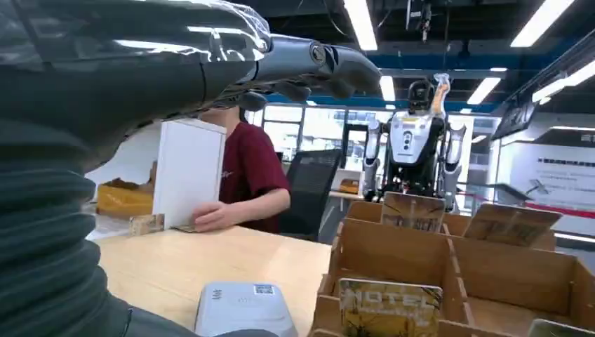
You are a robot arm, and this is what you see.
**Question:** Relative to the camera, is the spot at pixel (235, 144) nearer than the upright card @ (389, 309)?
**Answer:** Nope.

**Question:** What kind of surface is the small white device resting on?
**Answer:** A light wood-coloured tabletop

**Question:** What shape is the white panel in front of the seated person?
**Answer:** Flat and rectangular

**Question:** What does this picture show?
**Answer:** A black robotic hand reaches over a table with a divided box of cards and a white device, while a person in a dark red shirt sits behind a white panel and a humanoid robot stands in the background.

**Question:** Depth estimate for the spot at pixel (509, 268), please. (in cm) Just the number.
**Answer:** 25.2

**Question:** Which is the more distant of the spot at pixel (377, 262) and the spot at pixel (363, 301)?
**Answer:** spot at pixel (377, 262)

